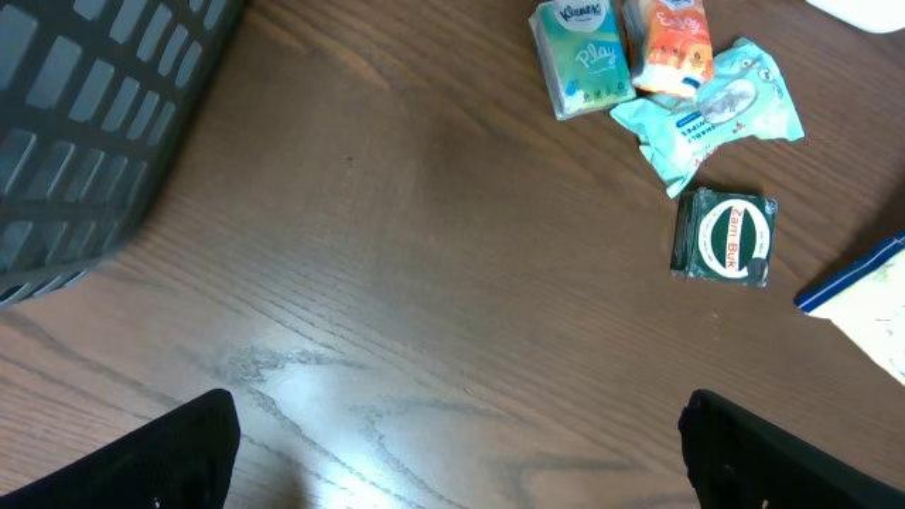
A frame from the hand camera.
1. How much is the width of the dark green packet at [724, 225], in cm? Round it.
That'd be about 6 centimetres.
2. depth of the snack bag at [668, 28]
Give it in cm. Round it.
Approximately 29 centimetres.
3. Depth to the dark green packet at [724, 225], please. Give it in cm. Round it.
Approximately 32 centimetres.
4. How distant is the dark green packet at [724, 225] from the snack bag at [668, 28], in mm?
138 millimetres or so.
